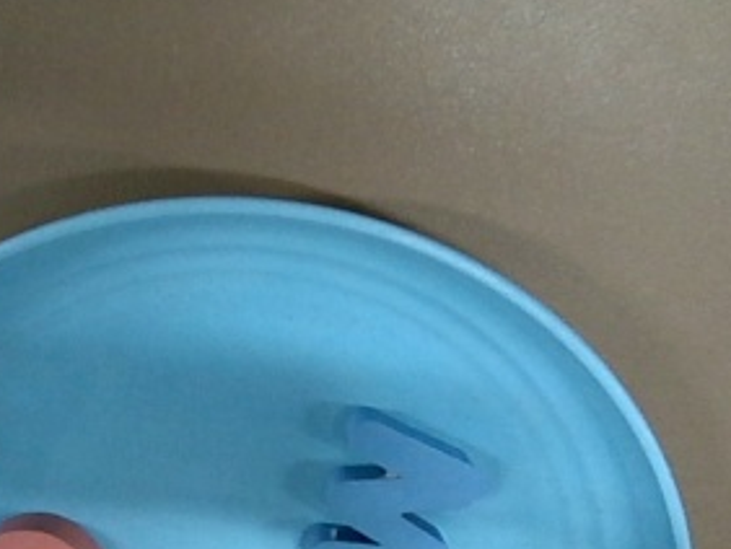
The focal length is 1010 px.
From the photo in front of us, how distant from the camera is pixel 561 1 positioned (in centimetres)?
20.1

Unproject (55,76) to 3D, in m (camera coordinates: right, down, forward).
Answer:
(-0.061, -0.039, 0.198)

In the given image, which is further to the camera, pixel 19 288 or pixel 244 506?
pixel 244 506

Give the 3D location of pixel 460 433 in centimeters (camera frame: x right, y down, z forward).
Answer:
(2.0, 3.5, 21.9)

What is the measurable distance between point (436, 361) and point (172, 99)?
0.250 feet

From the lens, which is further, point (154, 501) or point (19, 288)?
point (154, 501)

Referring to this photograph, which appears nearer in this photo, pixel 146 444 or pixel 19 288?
pixel 19 288

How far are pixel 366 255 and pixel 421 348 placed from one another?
0.027 m

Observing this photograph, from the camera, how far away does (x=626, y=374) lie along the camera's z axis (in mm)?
223

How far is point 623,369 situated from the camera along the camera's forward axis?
0.729 feet

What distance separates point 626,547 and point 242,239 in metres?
0.108

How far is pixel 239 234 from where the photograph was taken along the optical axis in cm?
19.5

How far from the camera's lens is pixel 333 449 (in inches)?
8.60

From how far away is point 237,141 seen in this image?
20.3 cm

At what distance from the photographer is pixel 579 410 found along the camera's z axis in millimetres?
210

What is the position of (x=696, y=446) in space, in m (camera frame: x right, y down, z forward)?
(0.074, 0.039, 0.228)

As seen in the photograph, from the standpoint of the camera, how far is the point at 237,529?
0.222 m

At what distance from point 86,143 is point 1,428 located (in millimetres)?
65

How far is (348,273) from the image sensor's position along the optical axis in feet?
0.671

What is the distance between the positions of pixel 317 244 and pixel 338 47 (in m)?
0.039
